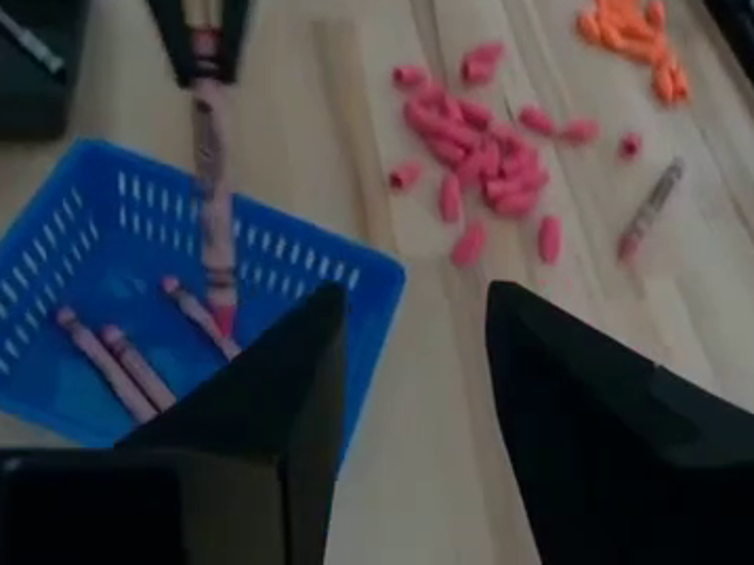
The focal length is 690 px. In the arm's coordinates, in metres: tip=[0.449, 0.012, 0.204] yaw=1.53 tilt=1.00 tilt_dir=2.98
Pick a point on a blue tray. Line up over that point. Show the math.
Blue tray: at (103, 236)
Going straight down, the gripper lands at: (288, 536)
Error right in the picture ≈ -0.098 m
Error up in the picture ≈ 0.124 m
Picture right, in the arm's axes = (cos(yaw), sin(yaw)) = (cos(1.53), sin(1.53)) = (0.041, 0.999)
Picture up, in the arm's axes = (-sin(yaw), cos(yaw)) = (-0.999, 0.041)
Move = error right × picture right + error up × picture up = -0.098 × (0.041, 0.999) + 0.124 × (-0.999, 0.041) = (-0.128, -0.093) m
Target = tip + move = (0.449, 0.012) + (-0.128, -0.093) = (0.321, -0.081) m
Distance to move = √((-0.128)² + (-0.093)²) = 0.158 m
Already lined up (within 0.02 m)? 0.158 ≥ 0.02, so no
